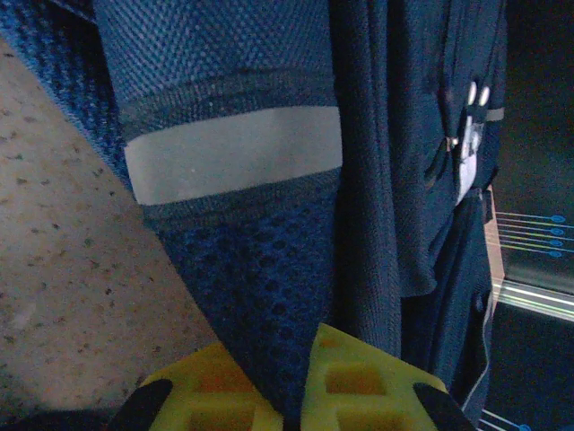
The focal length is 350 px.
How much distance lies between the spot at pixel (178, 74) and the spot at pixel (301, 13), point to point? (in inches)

roughly 1.0 in

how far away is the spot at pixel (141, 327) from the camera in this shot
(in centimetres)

Approximately 13.5 cm.

